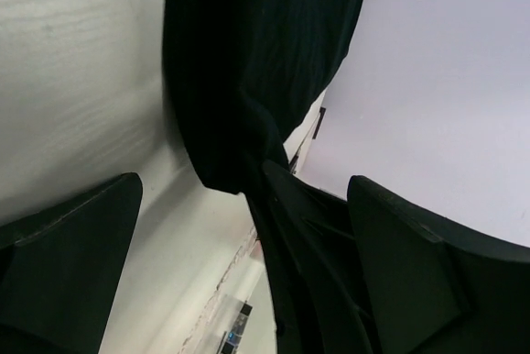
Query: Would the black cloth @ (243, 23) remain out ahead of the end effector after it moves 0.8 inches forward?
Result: yes
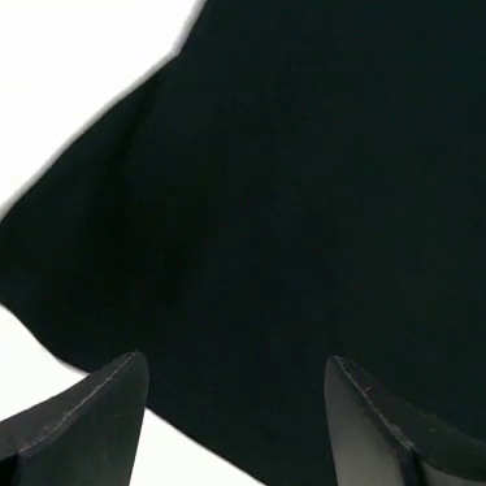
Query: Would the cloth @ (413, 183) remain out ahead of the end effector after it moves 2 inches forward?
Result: yes
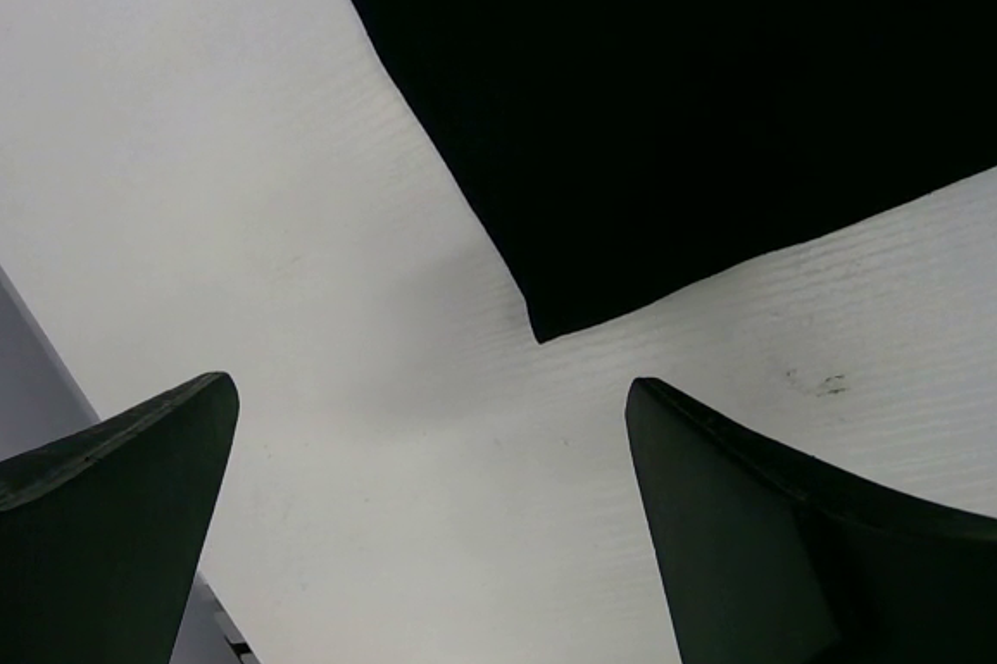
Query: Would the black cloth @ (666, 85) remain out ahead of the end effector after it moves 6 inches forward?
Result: no
